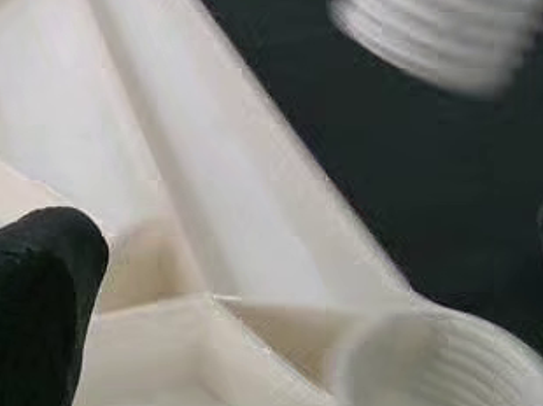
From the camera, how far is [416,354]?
0.171 meters

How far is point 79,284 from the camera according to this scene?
8.9cm

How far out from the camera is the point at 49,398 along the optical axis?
8.0 cm

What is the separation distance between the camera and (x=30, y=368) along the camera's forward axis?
0.075 metres

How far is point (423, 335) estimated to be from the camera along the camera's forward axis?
171 mm

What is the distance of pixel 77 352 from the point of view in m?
0.090
